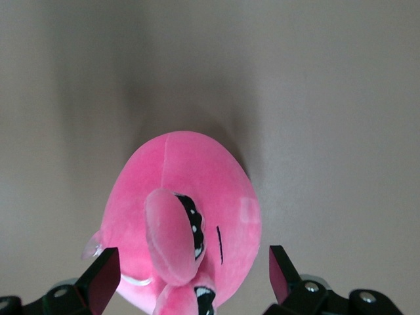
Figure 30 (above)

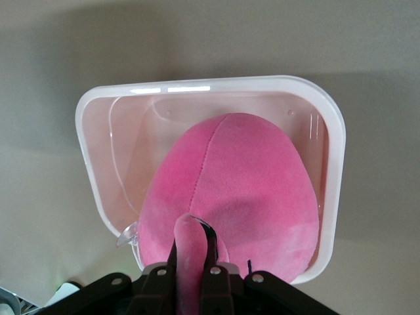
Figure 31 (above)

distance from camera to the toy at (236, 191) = 17.0 centimeters
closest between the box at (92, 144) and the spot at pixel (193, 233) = The spot at pixel (193, 233)
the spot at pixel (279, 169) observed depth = 18.5 centimeters
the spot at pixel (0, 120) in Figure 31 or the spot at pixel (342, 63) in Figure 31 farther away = The spot at pixel (0, 120) in Figure 31
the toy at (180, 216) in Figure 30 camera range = 16.3 centimeters
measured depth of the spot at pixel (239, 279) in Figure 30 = 24.4 centimeters
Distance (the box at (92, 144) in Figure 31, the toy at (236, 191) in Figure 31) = 26.4 centimeters
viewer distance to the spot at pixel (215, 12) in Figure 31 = 35.6 centimeters
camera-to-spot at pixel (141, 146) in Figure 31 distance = 45.0 centimeters
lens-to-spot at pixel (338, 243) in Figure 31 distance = 40.9 centimeters
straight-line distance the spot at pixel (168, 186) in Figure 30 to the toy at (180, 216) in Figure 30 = 4.2 centimeters
